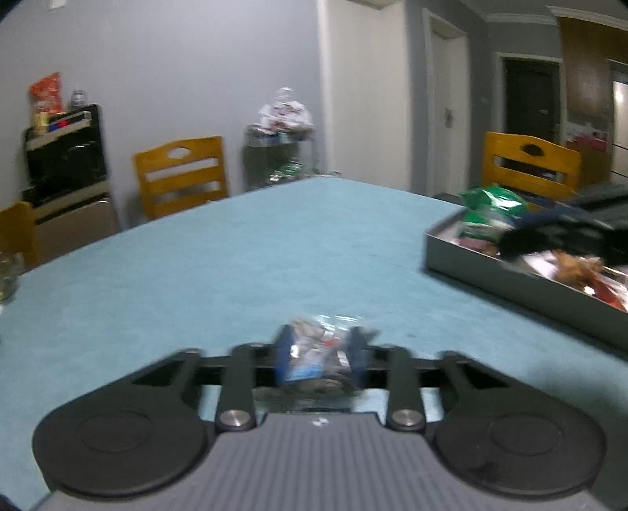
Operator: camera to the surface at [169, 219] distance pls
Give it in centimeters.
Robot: Roughly 54 cm.
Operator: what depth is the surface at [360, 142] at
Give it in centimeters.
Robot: 213 cm, roughly.
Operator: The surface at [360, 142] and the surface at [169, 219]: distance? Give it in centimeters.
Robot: roughly 191 cm
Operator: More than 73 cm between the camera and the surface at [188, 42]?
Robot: Yes
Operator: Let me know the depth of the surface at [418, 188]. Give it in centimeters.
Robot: I'd say 257 cm.
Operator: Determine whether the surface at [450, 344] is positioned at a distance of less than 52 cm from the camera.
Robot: Yes
